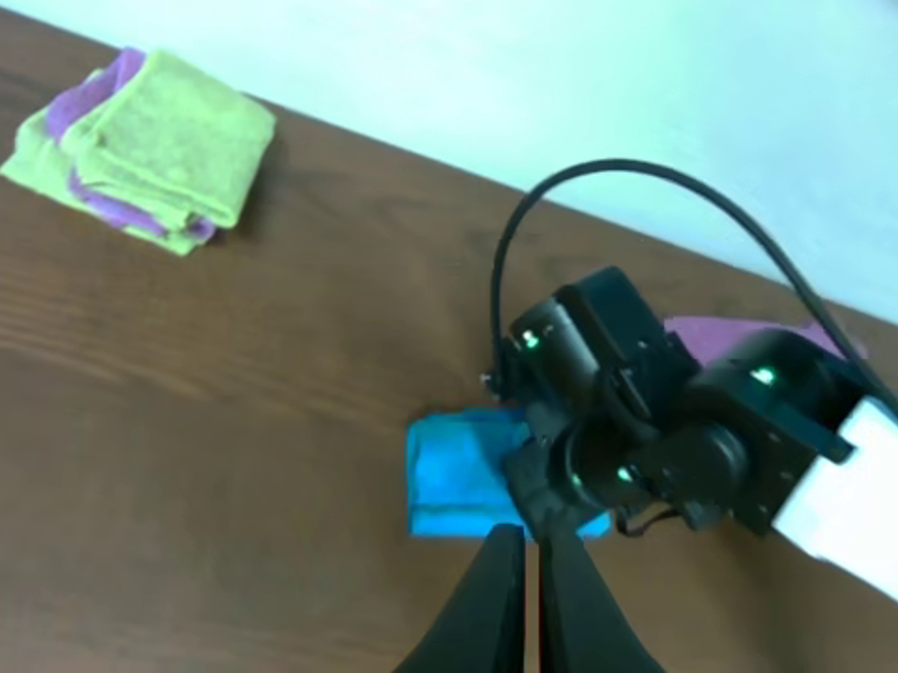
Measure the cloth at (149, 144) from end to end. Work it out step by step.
Actual size ~ 17.2 cm
Edge pixels: (53, 101), (248, 188)
Size in pixels = sqrt((248 - 53)**2 + (188 - 101)**2) = 214 px
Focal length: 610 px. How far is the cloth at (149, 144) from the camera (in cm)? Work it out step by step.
Distance = focal length * actual size / size in pixels = 610 * 17.2 / 214 = 49.0 cm
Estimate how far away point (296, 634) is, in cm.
41.3
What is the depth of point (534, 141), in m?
0.711
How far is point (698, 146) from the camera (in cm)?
71.5
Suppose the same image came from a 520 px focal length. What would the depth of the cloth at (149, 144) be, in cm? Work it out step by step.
Distance = focal length * actual size / size in pixels = 520 * 17.2 / 214 = 41.8 cm
